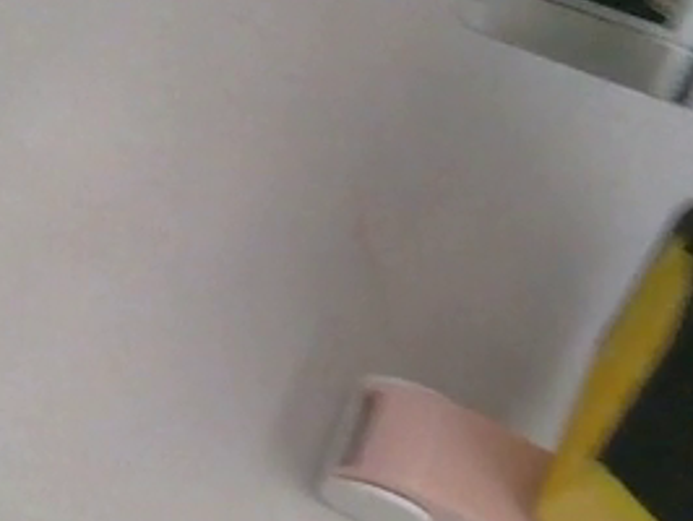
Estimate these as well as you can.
Range to the spot at 251,352 (mm)? Tell me briefly.
Answer: Looks like 237 mm.
What's the camera depth reading for the spot at 389,308 (mm)? Answer in a sentence.
Answer: The spot at 389,308 sits about 255 mm away.
In terms of distance to the camera, which is greater: the spot at 402,214 or the spot at 16,386? Answer in a sentence.
Answer: My answer is the spot at 402,214.
How far off is the spot at 53,345 from whoever took this picture (mm)? Tell me briefly.
Answer: Estimated at 219 mm.
i need the depth for the spot at 381,24
(in mm) Tell me briefly.
Answer: Close to 282 mm.
